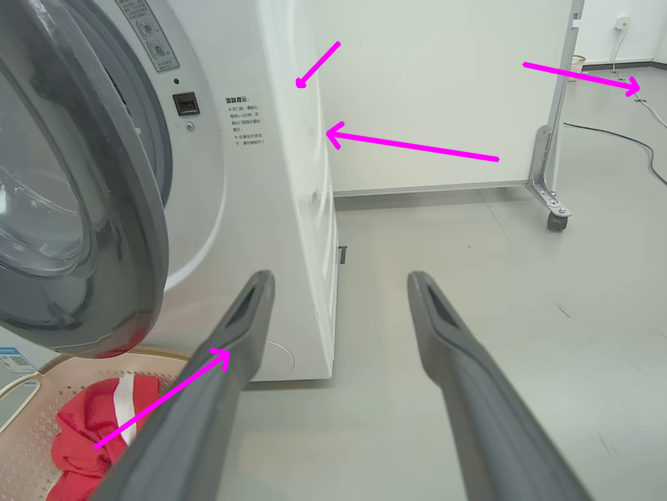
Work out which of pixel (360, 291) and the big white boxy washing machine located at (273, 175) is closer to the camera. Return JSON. {"value": "big white boxy washing machine located at (273, 175)"}
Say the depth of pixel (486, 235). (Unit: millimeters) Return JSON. {"value_mm": 921}
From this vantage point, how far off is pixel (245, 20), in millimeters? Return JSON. {"value_mm": 272}
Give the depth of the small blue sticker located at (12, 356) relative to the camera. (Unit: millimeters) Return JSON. {"value_mm": 551}
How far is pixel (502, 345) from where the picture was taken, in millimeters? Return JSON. {"value_mm": 628}
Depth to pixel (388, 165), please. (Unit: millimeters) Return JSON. {"value_mm": 992}
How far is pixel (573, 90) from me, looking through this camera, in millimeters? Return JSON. {"value_mm": 1981}
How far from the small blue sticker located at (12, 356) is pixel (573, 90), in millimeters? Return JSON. {"value_mm": 2664}
